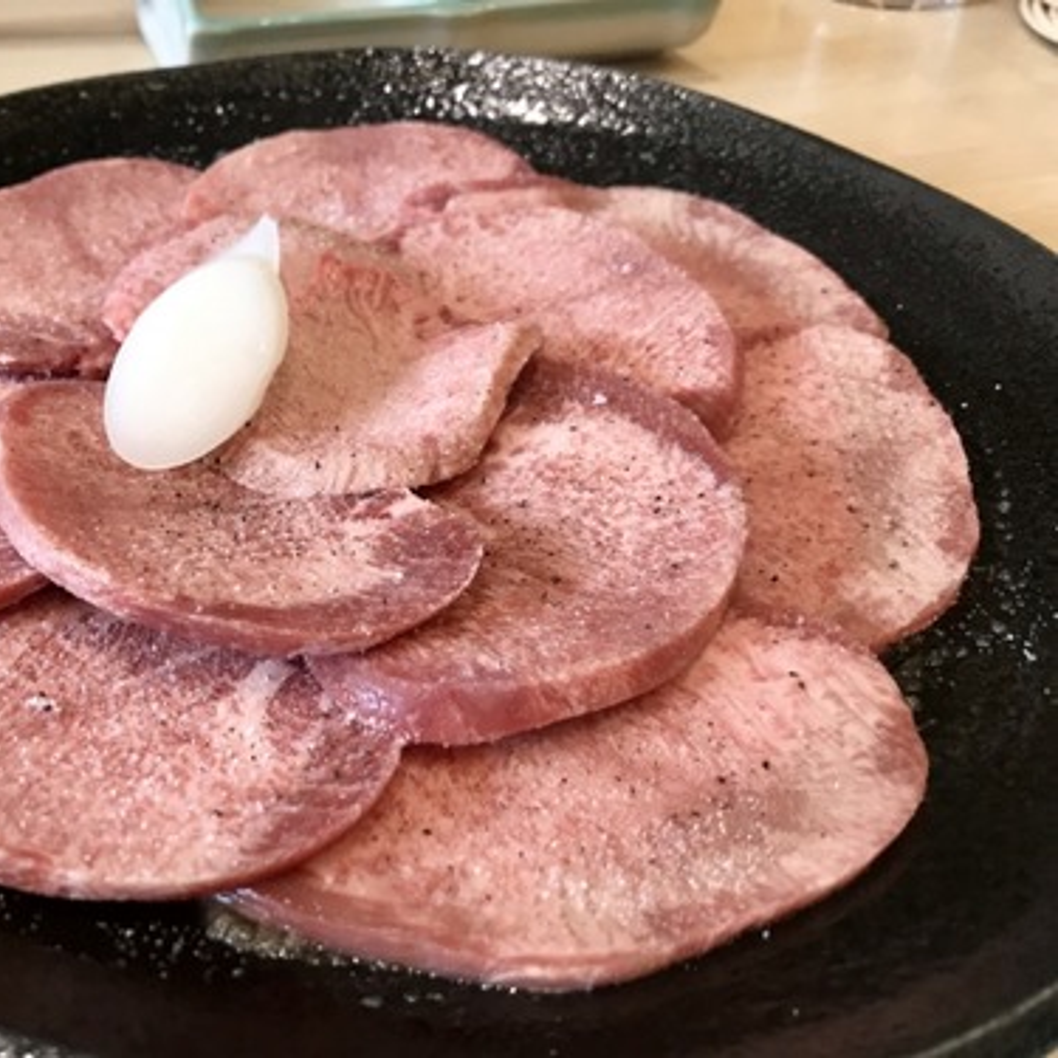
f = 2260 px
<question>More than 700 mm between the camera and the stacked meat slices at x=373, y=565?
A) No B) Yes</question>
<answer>A</answer>
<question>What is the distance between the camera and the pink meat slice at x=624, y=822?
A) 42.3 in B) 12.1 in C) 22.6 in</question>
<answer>B</answer>
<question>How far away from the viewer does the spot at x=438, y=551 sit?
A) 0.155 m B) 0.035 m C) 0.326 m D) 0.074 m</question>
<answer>C</answer>
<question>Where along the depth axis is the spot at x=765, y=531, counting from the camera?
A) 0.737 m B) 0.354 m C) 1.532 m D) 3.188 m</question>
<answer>B</answer>
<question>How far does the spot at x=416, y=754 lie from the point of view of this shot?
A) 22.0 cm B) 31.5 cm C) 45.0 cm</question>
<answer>B</answer>
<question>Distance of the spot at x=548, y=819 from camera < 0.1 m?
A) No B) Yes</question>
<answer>A</answer>
